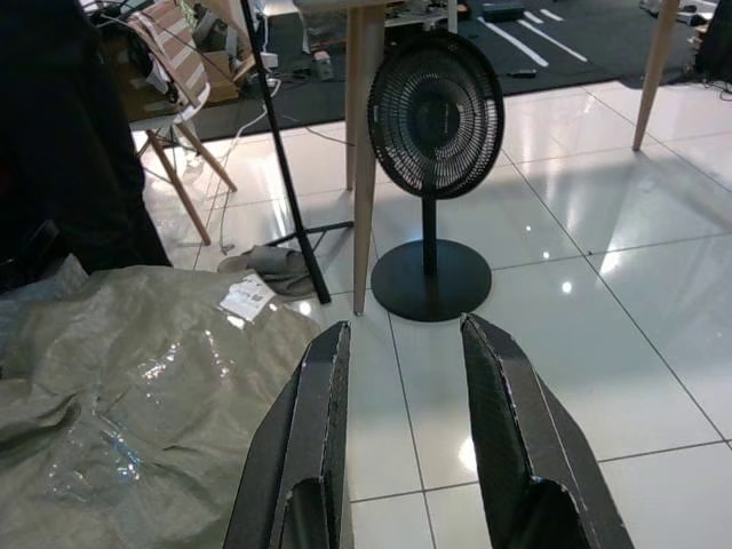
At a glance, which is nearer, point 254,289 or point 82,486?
point 82,486

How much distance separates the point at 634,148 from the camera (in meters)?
1.58

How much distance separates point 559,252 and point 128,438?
1065 millimetres

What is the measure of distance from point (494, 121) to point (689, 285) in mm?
615

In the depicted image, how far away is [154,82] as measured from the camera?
1.12 metres

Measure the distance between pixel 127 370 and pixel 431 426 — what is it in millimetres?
542

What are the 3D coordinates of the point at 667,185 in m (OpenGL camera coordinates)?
(0.890, 0.268, -1.398)

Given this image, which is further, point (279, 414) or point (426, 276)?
point (426, 276)

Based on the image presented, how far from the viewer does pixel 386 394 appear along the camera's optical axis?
3.110 ft

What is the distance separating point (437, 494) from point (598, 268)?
0.70 m

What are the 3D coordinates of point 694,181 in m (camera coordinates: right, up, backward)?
(0.972, 0.282, -1.399)

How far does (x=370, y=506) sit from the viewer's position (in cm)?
78.7

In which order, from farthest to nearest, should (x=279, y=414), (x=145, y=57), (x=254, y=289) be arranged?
1. (x=145, y=57)
2. (x=254, y=289)
3. (x=279, y=414)

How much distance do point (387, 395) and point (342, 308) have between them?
28.3 centimetres

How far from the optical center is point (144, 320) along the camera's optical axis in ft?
2.18

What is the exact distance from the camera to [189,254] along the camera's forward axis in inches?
54.33

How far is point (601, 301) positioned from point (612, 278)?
9.1 cm

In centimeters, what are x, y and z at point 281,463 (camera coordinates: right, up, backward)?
(-1.4, -2.9, -7.1)

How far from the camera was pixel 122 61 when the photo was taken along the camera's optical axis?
1091 mm

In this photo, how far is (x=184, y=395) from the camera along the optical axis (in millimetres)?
572

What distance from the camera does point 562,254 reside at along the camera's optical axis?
121.4 centimetres

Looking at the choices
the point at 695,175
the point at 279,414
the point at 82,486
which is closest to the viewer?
the point at 279,414

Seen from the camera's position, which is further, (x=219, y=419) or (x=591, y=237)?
(x=591, y=237)
